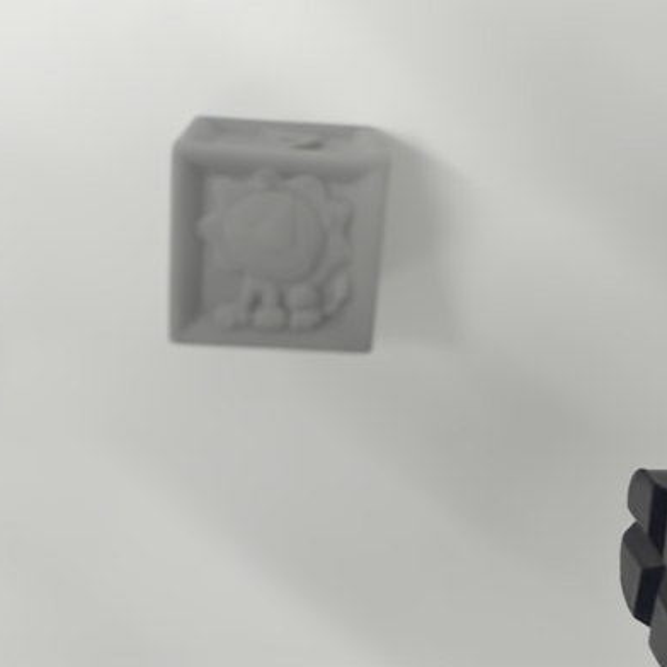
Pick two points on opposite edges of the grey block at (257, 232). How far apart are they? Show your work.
True span ≈ 5.4 cm
Endpoints: (171, 228), (382, 239)
Apparent span = √((382 - 171)² + (239 - 228)²) = 211 px
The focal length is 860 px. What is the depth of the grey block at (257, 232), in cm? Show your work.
Depth = focal length · true span / apparent span = 860 · 5.4 / 211 = 22.0 cm
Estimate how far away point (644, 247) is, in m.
0.275
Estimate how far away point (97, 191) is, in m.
0.269
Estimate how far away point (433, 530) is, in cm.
30.3
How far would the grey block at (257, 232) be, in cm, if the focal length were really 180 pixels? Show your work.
Depth = focal length · true span / apparent span = 180 · 5.4 / 211 = 4.6 cm
